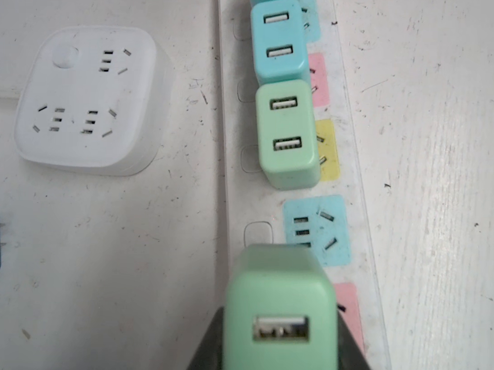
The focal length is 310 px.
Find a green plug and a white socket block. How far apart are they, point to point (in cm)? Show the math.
Green plug: pixel (280, 353), depth ≈ 6.6 cm
White socket block: pixel (93, 105), depth ≈ 20.3 cm
Difference in the image plane ≈ 14.0 cm
Depth difference = 20.3 - 6.6 = 13.7 cm
Total distance = sqrt(difference in the image plane^2 + depth difference^2) = sqrt(14.0^2 + 13.7^2) = 19.6 cm
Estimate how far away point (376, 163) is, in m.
0.20
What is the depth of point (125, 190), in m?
0.22
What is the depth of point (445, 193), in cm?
18.9
